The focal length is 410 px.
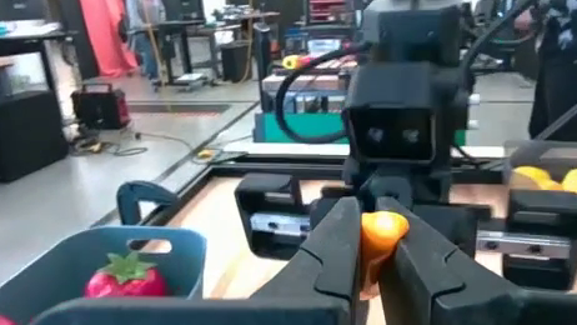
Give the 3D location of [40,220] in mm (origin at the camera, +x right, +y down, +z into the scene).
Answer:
(-1548, 362, 2722)

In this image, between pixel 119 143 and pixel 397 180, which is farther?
pixel 119 143

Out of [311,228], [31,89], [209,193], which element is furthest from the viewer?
[31,89]

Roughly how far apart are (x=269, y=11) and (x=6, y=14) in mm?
2645

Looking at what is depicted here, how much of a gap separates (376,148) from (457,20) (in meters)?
0.093

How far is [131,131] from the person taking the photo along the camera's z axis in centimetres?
449.1

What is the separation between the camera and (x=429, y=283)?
0.198ft

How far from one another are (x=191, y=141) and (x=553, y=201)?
4.013 m

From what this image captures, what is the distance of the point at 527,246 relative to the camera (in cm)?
18.8

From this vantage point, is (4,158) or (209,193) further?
(4,158)

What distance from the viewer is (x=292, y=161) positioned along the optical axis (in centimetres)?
76.7

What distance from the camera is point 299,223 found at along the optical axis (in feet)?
0.768

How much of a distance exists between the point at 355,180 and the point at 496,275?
6.65 inches

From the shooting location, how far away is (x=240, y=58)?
5792 millimetres

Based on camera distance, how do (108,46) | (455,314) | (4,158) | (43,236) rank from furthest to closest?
(108,46) > (4,158) > (43,236) > (455,314)

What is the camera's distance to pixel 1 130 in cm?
329.3

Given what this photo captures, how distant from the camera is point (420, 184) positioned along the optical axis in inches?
8.42

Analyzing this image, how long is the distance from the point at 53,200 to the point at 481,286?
3.383 metres

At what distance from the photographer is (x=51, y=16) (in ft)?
14.925

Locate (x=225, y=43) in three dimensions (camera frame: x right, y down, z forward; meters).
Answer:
(-0.859, -1.653, 5.664)

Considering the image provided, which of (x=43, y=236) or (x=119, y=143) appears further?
(x=119, y=143)

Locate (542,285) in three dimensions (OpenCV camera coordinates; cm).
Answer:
(13.4, 6.5, 20.1)

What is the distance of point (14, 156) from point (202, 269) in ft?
11.963
